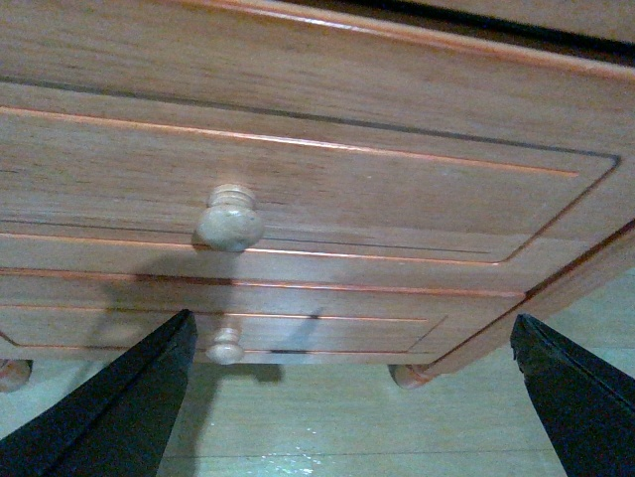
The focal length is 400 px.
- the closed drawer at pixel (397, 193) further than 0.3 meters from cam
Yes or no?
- No
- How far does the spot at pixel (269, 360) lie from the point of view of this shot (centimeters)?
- Approx. 32.3 centimeters
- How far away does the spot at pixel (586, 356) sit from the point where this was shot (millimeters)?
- Approx. 82 millimeters
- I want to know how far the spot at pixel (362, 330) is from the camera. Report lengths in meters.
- Approx. 0.272 meters
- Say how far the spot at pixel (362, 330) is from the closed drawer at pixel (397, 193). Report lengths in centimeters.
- Approx. 14.7 centimeters
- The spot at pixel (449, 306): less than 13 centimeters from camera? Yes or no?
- No
